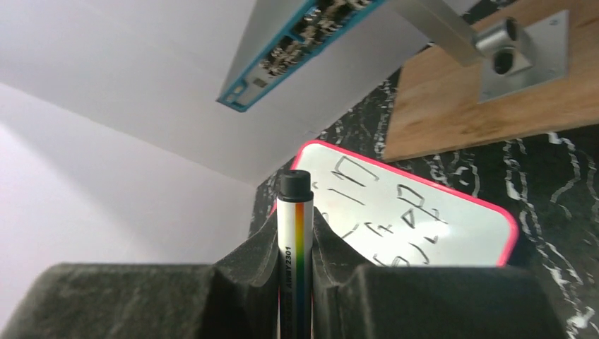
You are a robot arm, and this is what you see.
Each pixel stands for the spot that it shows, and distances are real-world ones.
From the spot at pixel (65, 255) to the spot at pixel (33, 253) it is 5.9 centimeters.
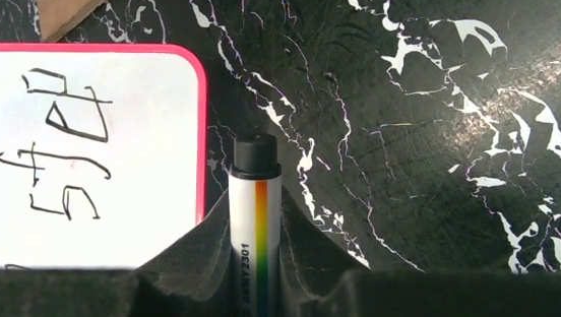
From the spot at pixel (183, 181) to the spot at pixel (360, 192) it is 11.3 centimeters.
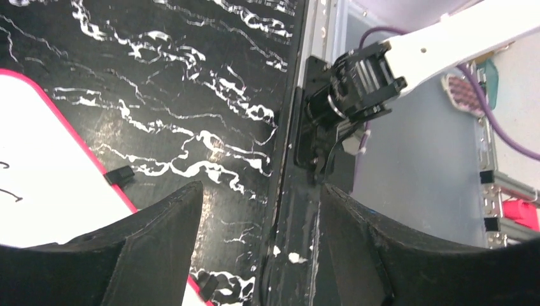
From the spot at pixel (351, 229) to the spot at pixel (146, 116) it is 29.9 centimeters.
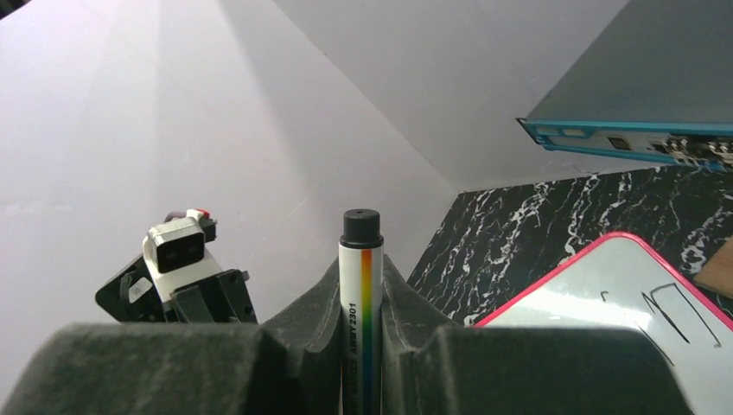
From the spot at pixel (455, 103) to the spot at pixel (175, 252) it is 63.9 centimeters.
